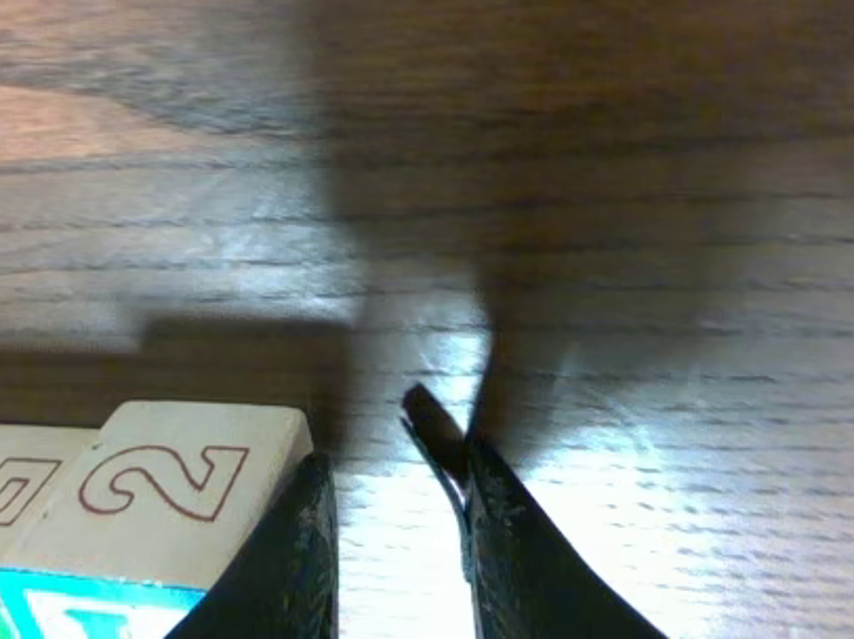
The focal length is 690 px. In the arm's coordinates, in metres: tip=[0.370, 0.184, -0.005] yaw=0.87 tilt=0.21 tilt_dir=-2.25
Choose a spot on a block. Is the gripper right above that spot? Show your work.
Block: at (106, 572)
Going straight down, the gripper lands at: (385, 480)
Gap right in the image ≈ -0.024 m
Gap up in the image ≈ 0.008 m (as if seen from straight overhead; perspective puts the point's pixel below the landing spot)
Image right, in the arm's axes = (cos(yaw), sin(yaw)) = (cos(0.87), sin(0.87)) = (0.645, 0.764)
Image up, in the arm's axes = (-sin(yaw), cos(yaw)) = (-0.764, 0.645)
Move = gap right × image right + gap up × image up = -0.024 × (0.645, 0.764) + 0.008 × (-0.764, 0.645) = (-0.022, -0.013) m
Goal = tip + move = (0.370, 0.184) + (-0.022, -0.013) = (0.348, 0.171) m
Length of the move = √((-0.022)² + (-0.013)²) = 0.026 m
Lined up (within 0.02 m)? 0.026 ≥ 0.02, so no
